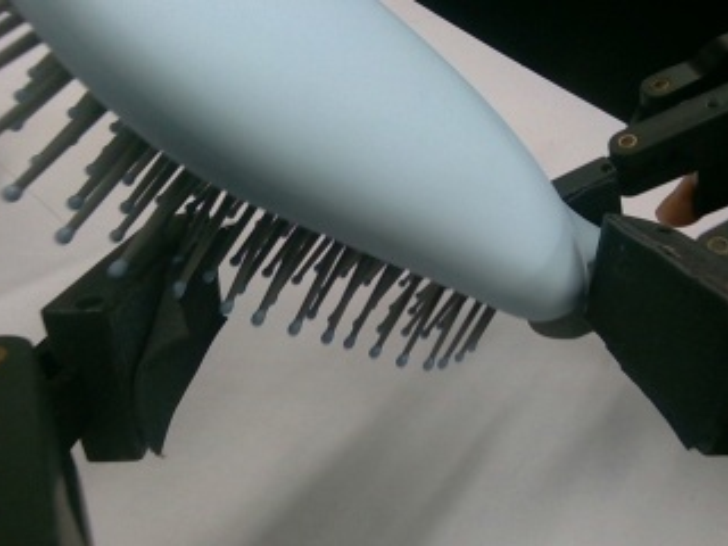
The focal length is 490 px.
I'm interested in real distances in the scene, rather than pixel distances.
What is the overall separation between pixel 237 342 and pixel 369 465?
0.214 feet

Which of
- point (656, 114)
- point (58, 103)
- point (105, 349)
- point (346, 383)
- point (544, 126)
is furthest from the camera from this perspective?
point (544, 126)

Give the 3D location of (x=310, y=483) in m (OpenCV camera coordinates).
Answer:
(-0.017, 0.068, 0.158)

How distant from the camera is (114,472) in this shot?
0.478ft

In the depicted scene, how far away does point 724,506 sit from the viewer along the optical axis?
195 millimetres

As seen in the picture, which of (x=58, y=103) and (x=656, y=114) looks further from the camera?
(x=58, y=103)

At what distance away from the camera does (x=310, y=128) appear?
0.058 metres

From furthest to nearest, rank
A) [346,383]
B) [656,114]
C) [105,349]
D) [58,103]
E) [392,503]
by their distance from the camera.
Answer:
[58,103] → [346,383] → [392,503] → [656,114] → [105,349]

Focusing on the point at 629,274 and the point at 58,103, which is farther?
the point at 58,103

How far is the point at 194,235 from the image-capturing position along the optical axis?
8.6 centimetres

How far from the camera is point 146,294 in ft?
0.254

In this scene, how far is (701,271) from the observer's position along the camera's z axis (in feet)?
0.243

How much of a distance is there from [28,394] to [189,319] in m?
0.025

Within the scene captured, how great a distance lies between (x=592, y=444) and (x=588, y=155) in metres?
0.243

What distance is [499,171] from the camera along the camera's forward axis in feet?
0.281

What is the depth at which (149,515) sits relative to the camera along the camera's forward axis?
0.140 metres

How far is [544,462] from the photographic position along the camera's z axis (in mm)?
186

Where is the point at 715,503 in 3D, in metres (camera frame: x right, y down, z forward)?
(0.143, 0.094, 0.195)

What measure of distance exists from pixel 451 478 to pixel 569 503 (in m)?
0.047

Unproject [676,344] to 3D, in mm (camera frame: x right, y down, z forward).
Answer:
(50, 11, 76)

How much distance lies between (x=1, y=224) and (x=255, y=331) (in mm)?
106

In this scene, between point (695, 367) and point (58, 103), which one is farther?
point (58, 103)

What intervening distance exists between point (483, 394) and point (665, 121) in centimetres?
11.8
